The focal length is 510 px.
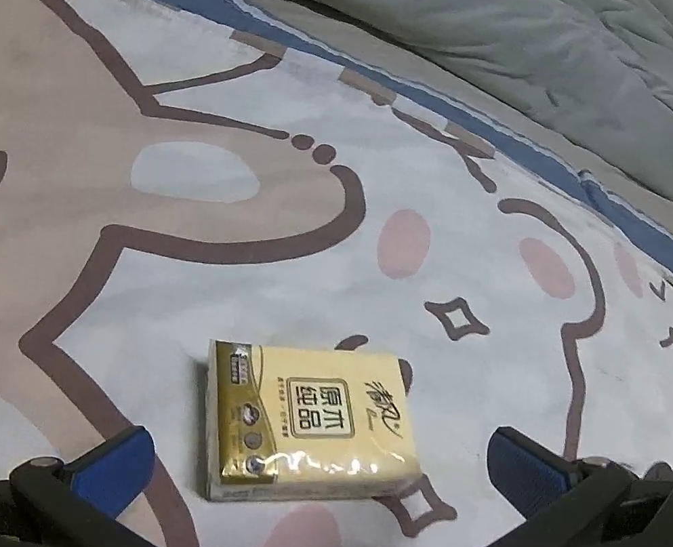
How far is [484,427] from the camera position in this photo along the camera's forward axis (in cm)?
22.0

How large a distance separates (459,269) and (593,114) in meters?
0.366

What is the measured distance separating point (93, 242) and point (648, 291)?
0.389 m

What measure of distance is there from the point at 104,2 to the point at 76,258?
20.0cm

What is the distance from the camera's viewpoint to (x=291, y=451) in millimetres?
159

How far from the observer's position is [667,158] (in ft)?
1.710

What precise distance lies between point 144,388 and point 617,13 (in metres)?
0.791

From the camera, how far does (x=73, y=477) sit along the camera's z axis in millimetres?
92

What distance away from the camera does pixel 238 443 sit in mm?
156

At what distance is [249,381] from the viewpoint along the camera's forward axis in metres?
0.170

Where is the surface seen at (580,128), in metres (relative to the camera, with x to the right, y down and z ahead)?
(0.273, -0.166, 0.505)

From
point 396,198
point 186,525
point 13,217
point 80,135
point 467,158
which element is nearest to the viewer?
point 186,525

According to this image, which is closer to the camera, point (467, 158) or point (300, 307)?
point (300, 307)

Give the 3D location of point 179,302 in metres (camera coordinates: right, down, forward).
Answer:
(-0.066, 0.012, 0.204)

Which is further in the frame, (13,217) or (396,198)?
(396,198)

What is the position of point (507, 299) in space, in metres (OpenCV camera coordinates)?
(0.096, 0.014, 0.274)

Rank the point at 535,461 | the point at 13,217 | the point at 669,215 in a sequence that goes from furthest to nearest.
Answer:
1. the point at 669,215
2. the point at 13,217
3. the point at 535,461

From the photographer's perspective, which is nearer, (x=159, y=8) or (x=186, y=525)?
(x=186, y=525)

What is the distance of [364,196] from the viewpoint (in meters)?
0.277

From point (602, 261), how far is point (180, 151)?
0.296 meters

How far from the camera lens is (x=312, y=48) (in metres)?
0.350

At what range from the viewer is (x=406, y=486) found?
0.178 meters

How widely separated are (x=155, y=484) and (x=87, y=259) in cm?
10.0
